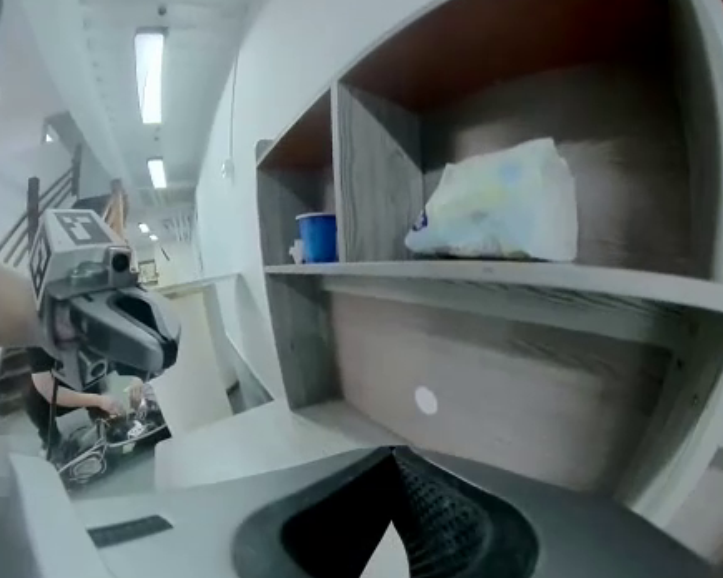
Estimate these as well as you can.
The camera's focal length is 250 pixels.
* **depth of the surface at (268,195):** 52.7cm
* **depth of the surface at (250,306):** 136.1cm
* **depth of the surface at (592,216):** 17.8cm
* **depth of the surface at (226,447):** 44.3cm
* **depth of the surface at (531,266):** 12.4cm
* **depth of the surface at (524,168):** 13.6cm
